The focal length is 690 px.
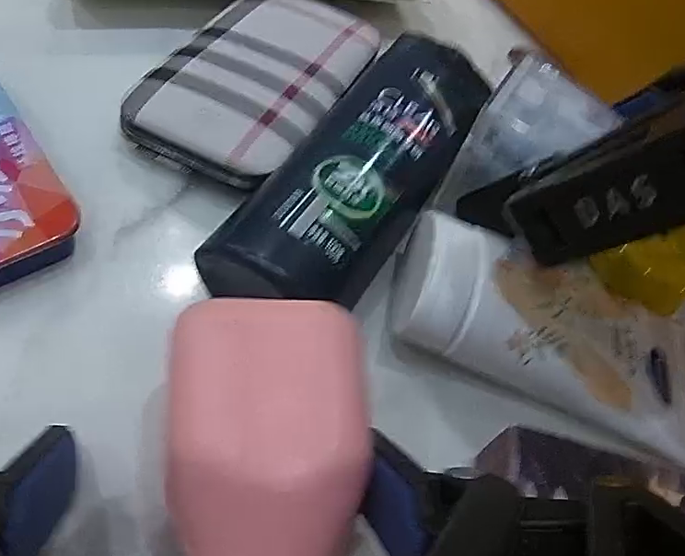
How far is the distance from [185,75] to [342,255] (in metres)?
0.087

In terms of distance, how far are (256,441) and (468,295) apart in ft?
0.279

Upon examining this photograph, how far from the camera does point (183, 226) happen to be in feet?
0.662

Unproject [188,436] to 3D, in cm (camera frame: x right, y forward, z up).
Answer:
(-2.7, 12.0, -2.9)

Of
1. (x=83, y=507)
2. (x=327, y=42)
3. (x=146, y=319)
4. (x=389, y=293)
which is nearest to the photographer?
(x=83, y=507)

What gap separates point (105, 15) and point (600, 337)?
0.726 feet

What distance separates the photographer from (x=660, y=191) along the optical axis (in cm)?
12.8

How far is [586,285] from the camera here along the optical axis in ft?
0.672

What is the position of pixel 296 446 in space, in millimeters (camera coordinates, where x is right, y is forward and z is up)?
(-8, 121, -30)

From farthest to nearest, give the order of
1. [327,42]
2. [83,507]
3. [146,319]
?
[327,42] → [146,319] → [83,507]

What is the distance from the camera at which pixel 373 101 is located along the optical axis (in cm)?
20.9

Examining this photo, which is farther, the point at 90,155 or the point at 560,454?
the point at 90,155

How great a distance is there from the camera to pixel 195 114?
0.662 feet

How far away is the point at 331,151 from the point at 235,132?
0.105 ft

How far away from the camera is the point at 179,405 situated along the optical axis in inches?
4.86

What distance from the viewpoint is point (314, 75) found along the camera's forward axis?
22.6 centimetres

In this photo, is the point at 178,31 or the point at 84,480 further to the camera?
the point at 178,31

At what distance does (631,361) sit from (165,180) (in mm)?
156

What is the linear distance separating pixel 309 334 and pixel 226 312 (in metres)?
0.017

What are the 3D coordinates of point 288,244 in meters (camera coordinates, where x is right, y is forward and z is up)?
(-0.013, 0.167, 0.008)

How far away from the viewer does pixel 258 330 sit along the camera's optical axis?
0.133 m

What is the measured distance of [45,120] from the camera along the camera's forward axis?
0.213m

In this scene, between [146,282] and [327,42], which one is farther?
[327,42]
